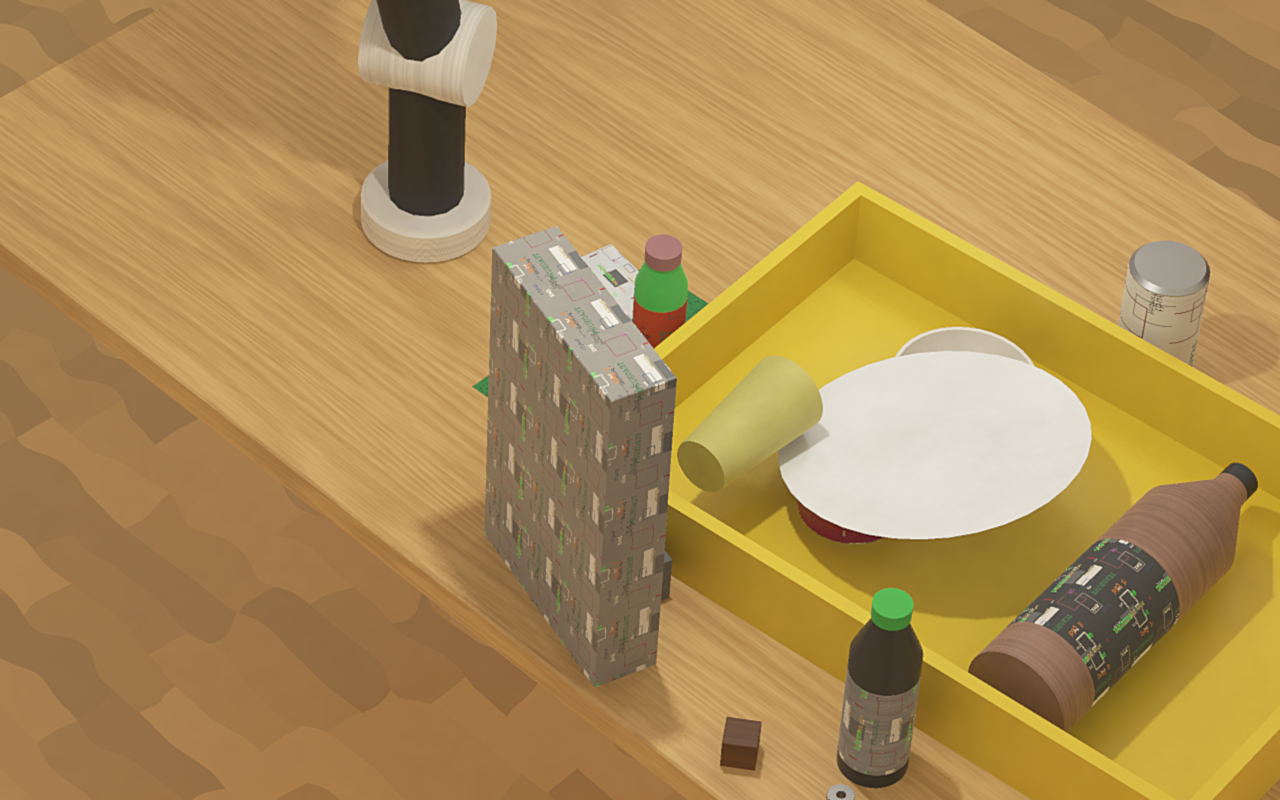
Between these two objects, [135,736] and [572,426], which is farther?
[135,736]

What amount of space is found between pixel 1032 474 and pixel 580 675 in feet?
1.271

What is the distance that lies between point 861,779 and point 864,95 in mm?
800

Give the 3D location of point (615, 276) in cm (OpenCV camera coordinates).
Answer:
(-2.0, -10.3, 343.0)

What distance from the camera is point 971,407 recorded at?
10.842ft

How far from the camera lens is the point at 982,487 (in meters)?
3.217

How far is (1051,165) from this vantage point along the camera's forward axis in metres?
3.603

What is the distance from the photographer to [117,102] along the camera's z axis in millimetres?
3606

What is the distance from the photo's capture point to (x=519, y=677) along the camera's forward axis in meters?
3.990

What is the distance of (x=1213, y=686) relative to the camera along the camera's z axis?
124.84 inches

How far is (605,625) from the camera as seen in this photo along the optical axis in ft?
10.169

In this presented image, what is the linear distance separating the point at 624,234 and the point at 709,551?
0.426m

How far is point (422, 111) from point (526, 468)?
40.1 centimetres

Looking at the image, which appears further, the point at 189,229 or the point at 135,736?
the point at 135,736

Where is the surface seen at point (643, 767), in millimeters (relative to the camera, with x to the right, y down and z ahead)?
(3, 349, 3916)

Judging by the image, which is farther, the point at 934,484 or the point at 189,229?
the point at 189,229

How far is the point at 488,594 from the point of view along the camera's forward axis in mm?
3209
